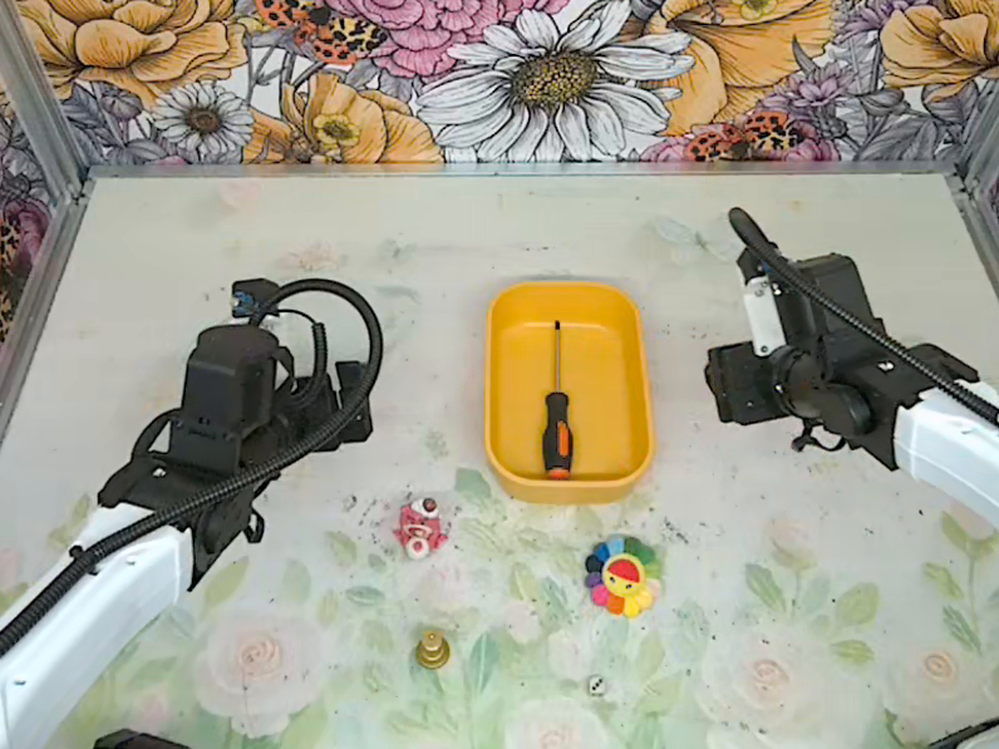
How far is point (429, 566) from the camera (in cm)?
90.1
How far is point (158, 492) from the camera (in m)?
0.606
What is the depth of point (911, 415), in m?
0.598
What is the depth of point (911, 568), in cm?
90.3
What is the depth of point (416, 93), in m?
1.190
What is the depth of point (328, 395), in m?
0.767
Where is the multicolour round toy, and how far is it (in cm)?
(623, 572), 88.0 cm
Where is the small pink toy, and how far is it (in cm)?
(421, 532), 88.0 cm
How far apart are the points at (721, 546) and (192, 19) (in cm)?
81.3
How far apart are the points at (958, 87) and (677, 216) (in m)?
0.387
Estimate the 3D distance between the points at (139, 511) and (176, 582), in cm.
4.9
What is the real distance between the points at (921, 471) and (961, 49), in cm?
72.8
